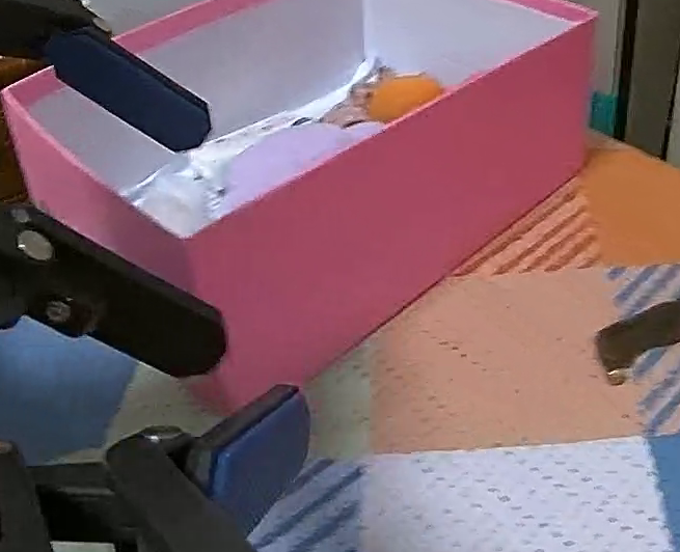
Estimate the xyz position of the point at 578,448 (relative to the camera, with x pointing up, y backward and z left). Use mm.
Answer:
(-76, -316, -100)

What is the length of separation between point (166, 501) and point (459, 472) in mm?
251

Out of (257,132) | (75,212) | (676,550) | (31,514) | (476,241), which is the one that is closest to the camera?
(31,514)

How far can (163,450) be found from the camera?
0.10 meters

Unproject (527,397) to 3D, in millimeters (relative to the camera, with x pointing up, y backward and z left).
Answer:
(-56, -341, -84)

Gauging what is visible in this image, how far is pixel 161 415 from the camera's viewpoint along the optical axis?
0.36m

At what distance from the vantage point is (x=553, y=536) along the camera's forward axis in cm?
28.4

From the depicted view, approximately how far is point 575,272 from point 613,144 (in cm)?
14.1

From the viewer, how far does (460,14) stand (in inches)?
19.09

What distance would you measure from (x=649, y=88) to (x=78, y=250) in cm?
131.7

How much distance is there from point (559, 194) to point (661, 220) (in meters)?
0.07

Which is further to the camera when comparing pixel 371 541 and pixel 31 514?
pixel 371 541

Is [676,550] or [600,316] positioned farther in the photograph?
[600,316]

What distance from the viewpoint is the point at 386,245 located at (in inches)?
14.20

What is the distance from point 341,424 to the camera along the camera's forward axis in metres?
0.34

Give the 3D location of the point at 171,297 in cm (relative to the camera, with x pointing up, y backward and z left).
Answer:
(-0.4, -15.3, 3.4)

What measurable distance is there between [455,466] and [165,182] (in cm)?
28.0

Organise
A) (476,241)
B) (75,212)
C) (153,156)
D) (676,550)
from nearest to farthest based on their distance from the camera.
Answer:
(676,550) → (75,212) → (476,241) → (153,156)

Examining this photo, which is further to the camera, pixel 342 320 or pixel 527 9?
pixel 527 9

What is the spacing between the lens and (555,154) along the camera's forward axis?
44.2 cm

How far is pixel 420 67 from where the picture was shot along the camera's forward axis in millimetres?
539

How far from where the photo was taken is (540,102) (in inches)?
15.82

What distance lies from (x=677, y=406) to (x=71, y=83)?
0.28 metres
